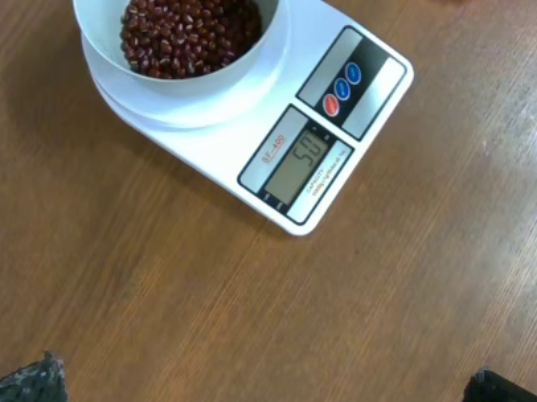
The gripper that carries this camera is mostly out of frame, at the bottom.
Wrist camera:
Am I to the right of the scale at (376, 80), meaning I should slide left?
A. No
B. Yes
Answer: A
Quick one: depth of the scale at (376, 80)?
A. 85 mm
B. 45 mm
C. 306 mm
D. 162 mm
Answer: C
on the wrist cam picture how far up or down is the scale at (376, 80) from where the fingers aim
A. down 39 mm
B. up 39 mm
Answer: B
